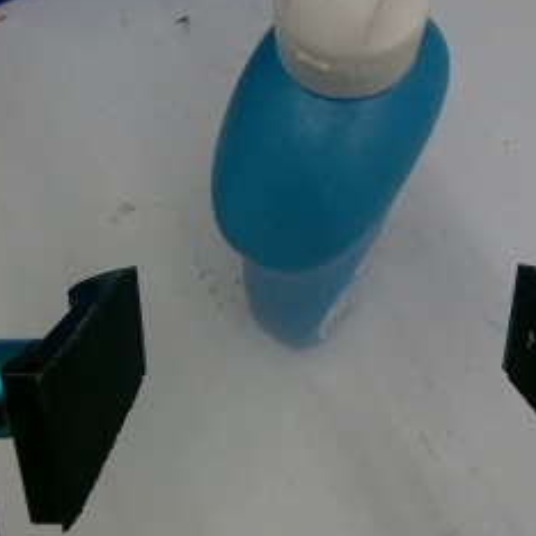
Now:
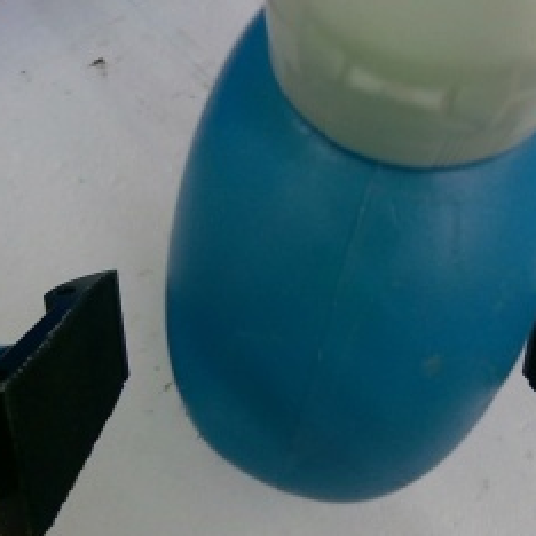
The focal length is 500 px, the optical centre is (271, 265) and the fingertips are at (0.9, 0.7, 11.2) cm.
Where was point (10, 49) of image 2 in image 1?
out of view
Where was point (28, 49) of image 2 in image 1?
[130, 1]
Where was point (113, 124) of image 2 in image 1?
[188, 72]
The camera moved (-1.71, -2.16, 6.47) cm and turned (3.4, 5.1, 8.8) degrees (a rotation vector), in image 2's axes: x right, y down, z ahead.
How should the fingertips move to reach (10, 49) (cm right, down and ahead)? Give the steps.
Same point in image 1: out of view, so can't triangulate
Estimated depth ≈ 28.5 cm
Right of the camera ≈ -15.1 cm
Down from the camera ≈ -12.4 cm
From the fingertips = (right, down, depth) - fingertips = (-15.1, -12.4, 28.5) - (0.9, 0.7, 11.2) = (-16.0, -13.1, 17.3) cm
Would closing now pinch that exact spot? no
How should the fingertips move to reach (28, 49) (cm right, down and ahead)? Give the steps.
Same point in image 1: (130, 1)
Lens distortion: small
With the camera's turn undone = (130, 1) rotated by (-3.4, -5.1, -8.8) degrees = (48, 58)
Parallax in x = 48 - 28 = 20 px
Pixels from centre = 48 - 271 = -223 px
Depth = (focal length × move right - pixels from centre × move ahead) / parallax = (500 × (-1.71) - (-223) × 6.47) / 20 = (-855 - (-1442.81)) / 20 = 587.81 / 20 = 29.4 cm
Right of the camera ≈ -14.5 cm
Down from the camera ≈ -12.8 cm
From the fingertips = (right, down, depth) - fingertips = (-14.5, -12.8, 29.4) - (0.9, 0.7, 11.2) = (-15.4, -13.5, 18.2) cm
Would closing now pinch that exact spot? no
